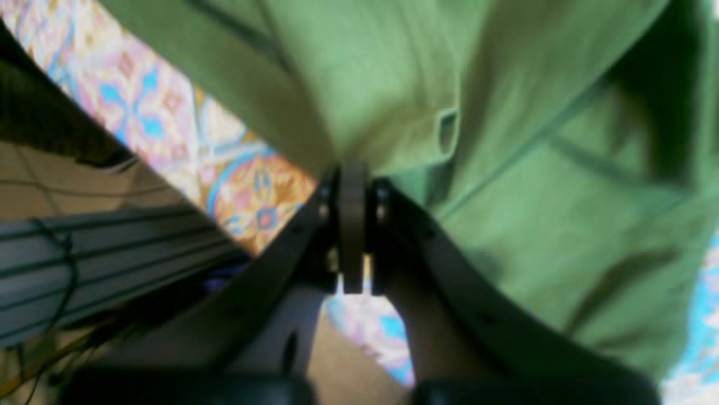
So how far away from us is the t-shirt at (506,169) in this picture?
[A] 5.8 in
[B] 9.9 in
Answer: A
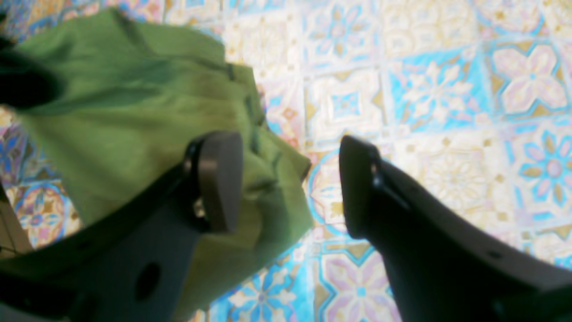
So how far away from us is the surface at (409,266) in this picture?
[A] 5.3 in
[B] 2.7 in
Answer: B
